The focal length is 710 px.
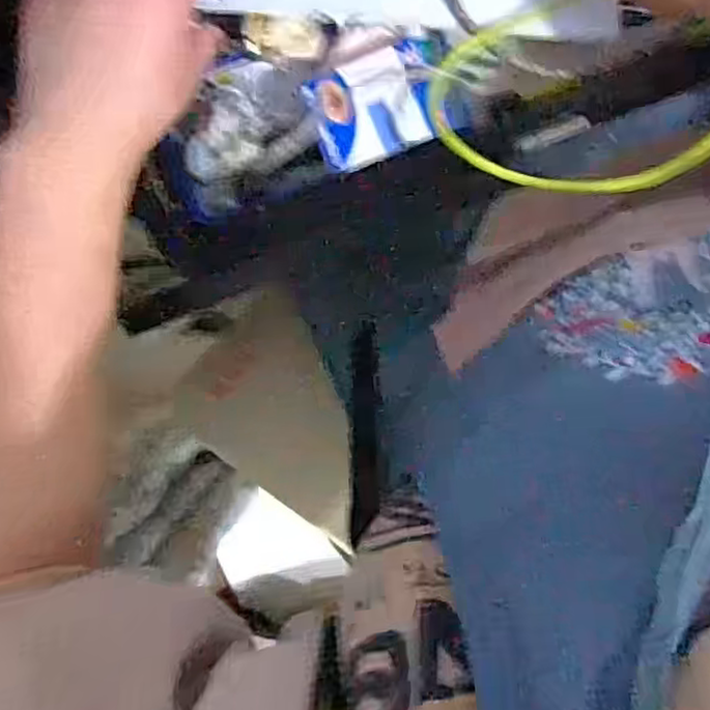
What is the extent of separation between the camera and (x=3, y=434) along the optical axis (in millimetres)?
333

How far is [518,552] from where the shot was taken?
0.233 meters

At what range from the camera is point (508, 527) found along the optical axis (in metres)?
0.242

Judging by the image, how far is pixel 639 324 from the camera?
0.285 m

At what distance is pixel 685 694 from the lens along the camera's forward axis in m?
0.183

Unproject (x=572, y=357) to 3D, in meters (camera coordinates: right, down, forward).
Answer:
(0.091, -0.002, 0.284)

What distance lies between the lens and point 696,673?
18.5cm

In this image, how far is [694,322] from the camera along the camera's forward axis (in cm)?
27.4

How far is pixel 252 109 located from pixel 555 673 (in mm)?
351

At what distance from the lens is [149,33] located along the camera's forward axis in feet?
1.056

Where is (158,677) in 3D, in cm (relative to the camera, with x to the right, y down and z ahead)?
(-6.7, 11.1, 29.0)

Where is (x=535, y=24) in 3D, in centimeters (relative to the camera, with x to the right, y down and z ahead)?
(11.1, -20.3, 39.0)

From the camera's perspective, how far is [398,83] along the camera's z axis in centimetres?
39.4

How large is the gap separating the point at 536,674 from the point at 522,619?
0.055 feet

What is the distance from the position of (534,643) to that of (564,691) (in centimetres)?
1.6
